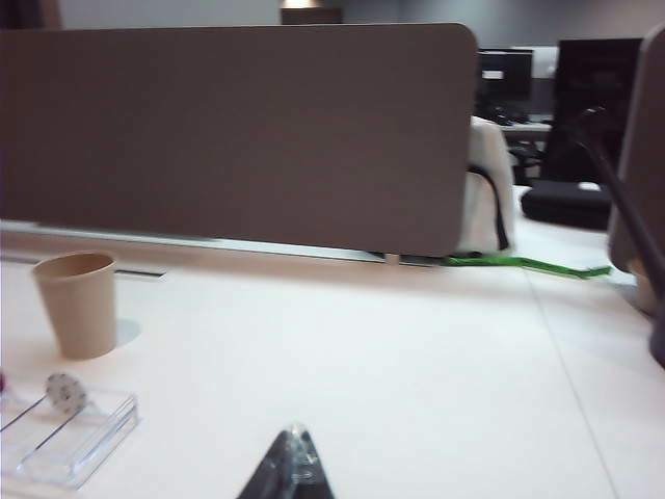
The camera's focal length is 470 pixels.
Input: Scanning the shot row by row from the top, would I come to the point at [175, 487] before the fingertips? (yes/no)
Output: no
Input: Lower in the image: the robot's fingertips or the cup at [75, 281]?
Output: the robot's fingertips
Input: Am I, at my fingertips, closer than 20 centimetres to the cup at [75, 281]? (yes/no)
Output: no
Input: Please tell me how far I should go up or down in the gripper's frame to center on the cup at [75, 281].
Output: 17.5 centimetres down
